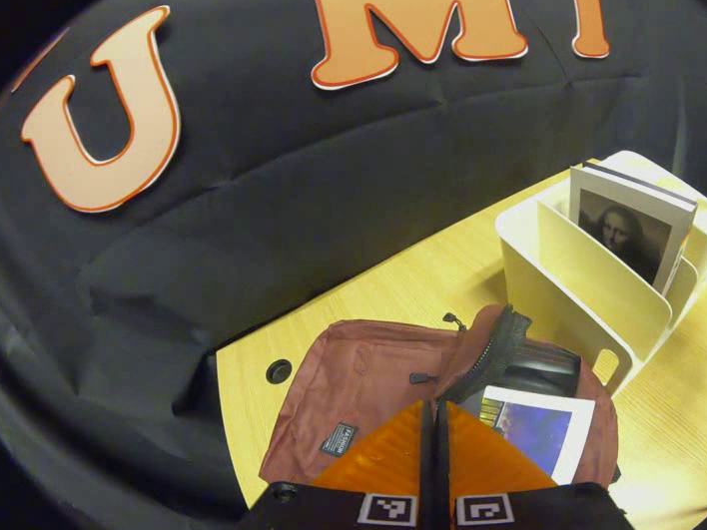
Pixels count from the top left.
depth at the spot at (222, 156) (cm)	38.5
depth reading for the spot at (364, 63) (cm)	35.5
the spot at (173, 260) observed depth (cm)	45.5
the spot at (171, 292) observed depth (cm)	49.0
the spot at (359, 216) camera depth (cm)	54.6
the spot at (606, 197) camera range (cm)	27.3
camera range to the spot at (333, 202) (cm)	50.4
